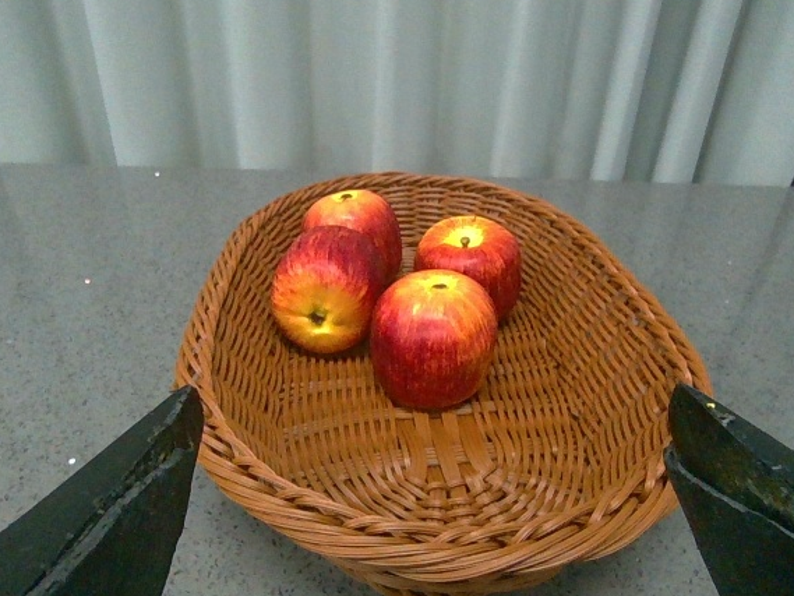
Estimate how much forward motion is left before the fingertips draw even with the apples seen at [412, 299].
=> 16.1 cm ahead.
